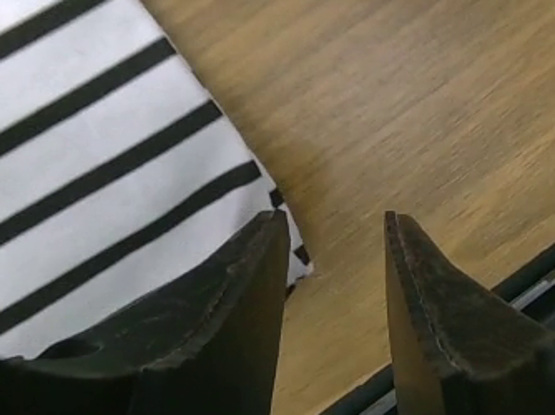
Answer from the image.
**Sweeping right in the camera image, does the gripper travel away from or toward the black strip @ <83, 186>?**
away from

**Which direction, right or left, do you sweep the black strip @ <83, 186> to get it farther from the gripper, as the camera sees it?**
left

